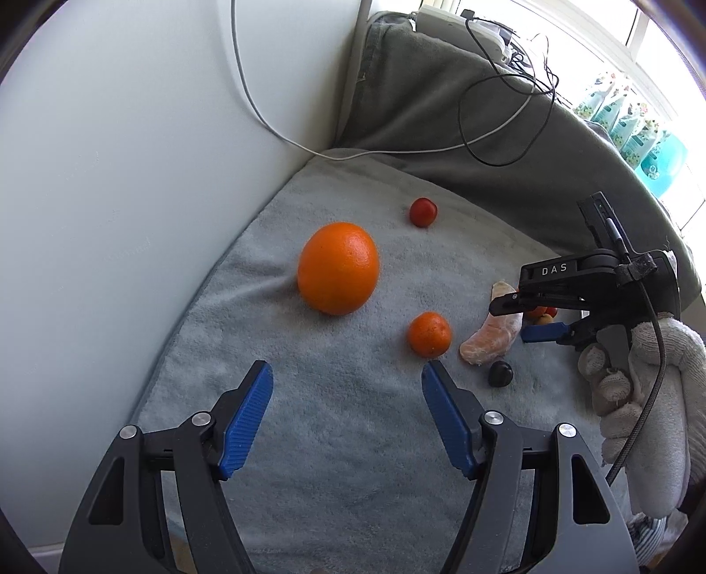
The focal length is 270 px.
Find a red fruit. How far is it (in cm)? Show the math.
Position in the image: (422, 212)
Edges: (412, 203), (433, 221)
Size in pixels = sqrt((433 - 412)^2 + (221 - 203)^2) = 28 px
Actual size ≈ 3.1 cm
Distance from the camera = focal length * actual size / size in pixels = 270 * 3.1 / 28 = 29.9 cm
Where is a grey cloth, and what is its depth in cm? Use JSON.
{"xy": [413, 76], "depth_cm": 25.2}
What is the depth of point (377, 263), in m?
0.210
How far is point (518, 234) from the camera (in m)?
0.327
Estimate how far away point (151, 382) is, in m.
0.168
